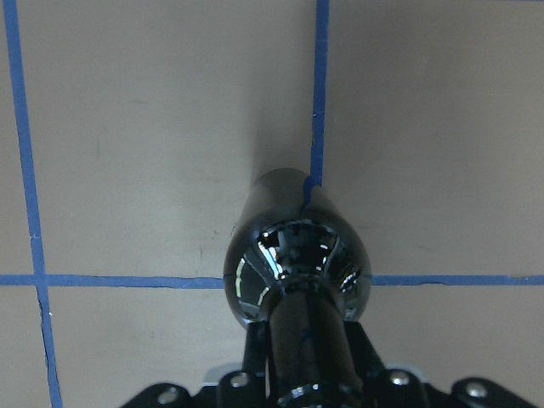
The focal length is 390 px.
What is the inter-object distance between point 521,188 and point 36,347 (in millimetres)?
457

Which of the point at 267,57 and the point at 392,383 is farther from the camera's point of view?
the point at 267,57

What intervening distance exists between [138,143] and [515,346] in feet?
1.287

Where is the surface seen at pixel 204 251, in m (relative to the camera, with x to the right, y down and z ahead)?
(-0.062, 0.042, 0.344)

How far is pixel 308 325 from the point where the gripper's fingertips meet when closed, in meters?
0.031

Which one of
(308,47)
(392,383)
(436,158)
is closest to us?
(392,383)

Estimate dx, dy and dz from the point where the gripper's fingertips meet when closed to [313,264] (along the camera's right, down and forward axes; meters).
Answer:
(0.004, -0.032, 0.010)

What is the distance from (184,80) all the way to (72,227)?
0.158 m

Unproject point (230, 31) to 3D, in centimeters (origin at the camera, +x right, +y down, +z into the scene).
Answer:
(-3.5, -13.3, 30.4)

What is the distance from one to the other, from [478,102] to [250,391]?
30.6 centimetres

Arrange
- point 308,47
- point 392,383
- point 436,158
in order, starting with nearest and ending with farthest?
point 392,383 → point 308,47 → point 436,158

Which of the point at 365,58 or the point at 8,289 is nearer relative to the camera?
the point at 365,58

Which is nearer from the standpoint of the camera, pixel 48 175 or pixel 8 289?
pixel 48 175

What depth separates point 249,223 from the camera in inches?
7.50

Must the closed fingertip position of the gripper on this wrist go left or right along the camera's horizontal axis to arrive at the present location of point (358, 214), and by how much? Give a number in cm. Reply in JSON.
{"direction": "right", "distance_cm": 6.0}

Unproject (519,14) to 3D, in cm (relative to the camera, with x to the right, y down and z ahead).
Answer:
(19.2, -14.8, 30.7)

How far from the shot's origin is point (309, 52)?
0.309 metres

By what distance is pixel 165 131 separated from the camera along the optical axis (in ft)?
1.049

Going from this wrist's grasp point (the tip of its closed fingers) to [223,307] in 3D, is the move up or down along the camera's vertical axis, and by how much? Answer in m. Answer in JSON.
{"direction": "down", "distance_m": 0.036}

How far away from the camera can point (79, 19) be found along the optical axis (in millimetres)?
299

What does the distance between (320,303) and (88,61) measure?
271 mm

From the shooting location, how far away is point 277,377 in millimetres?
119

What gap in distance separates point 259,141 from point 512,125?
0.211 meters

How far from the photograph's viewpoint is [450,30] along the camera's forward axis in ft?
1.012

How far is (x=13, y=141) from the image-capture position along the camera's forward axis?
0.318m

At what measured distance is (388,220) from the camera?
1.123ft

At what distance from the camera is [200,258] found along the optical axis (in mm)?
345
